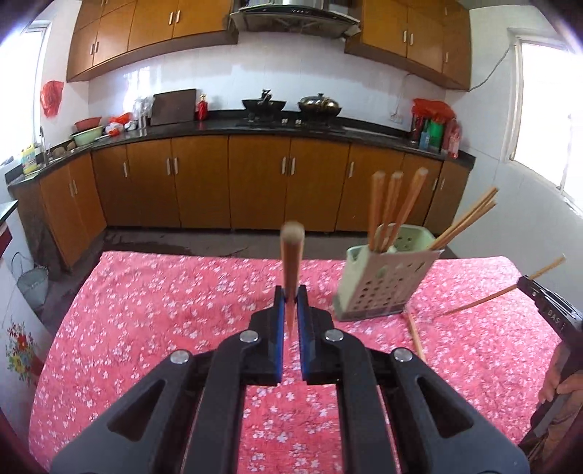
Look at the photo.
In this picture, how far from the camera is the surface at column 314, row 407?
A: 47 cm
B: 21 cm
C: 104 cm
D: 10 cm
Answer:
B
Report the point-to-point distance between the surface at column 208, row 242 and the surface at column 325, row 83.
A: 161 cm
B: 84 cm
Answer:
A
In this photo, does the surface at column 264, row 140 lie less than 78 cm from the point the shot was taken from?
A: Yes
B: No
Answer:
B
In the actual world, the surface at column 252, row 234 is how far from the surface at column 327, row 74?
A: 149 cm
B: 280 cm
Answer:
A
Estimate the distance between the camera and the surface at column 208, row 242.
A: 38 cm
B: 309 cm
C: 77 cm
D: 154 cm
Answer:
D
